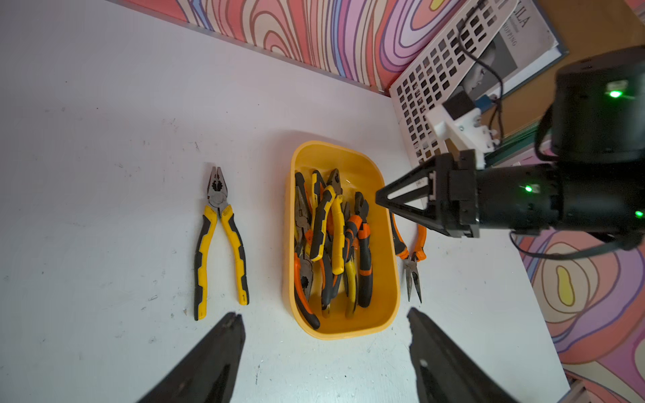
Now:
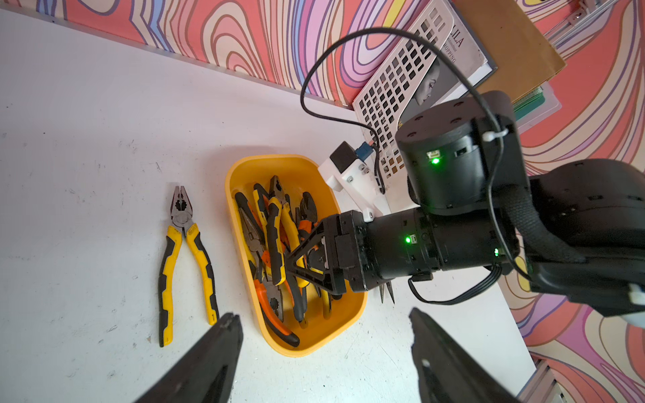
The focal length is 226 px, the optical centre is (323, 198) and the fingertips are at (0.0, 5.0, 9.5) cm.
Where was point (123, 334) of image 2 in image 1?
[162, 304]
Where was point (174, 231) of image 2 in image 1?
[210, 210]
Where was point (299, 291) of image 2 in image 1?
[331, 278]
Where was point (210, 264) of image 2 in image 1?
[242, 245]
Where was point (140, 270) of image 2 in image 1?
[179, 245]
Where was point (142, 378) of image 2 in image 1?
[178, 347]
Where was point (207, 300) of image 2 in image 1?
[238, 281]
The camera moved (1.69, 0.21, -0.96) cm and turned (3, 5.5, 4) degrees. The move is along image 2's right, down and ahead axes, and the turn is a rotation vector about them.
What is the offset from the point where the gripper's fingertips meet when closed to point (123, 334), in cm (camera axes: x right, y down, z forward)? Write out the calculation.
Same point in image 1: (162, 304)
Lens distortion: small
Corrected for the turn = (162, 304) rotated by (-3, -5.5, -4) degrees = (131, 341)
Disparity in x = 131 − 123 = 8 px, too small to triangulate
Depth ≈ 23.1 cm
Right of the camera ≈ -20.6 cm
Down from the camera ≈ 13.2 cm
From the fingertips = (right, down, depth) − fingertips = (-20.6, 13.2, 23.1) − (0.0, 5.0, 9.5) = (-20.6, 8.2, 13.6) cm
Is that point where the fingertips would close? no
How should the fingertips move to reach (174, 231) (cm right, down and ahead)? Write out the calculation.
Same point in image 1: (210, 210)
Lens distortion: small
Corrected for the turn = (210, 210) rotated by (-3, -5.5, -4) degrees = (182, 232)
Disparity in x = 182 − 174 = 8 px, too small to triangulate
Depth ≈ 27.5 cm
Right of the camera ≈ -18.2 cm
Down from the camera ≈ 3.8 cm
From the fingertips = (right, down, depth) − fingertips = (-18.2, 3.8, 27.5) − (0.0, 5.0, 9.5) = (-18.2, -1.2, 18.0) cm
Is that point where the fingertips would close? no
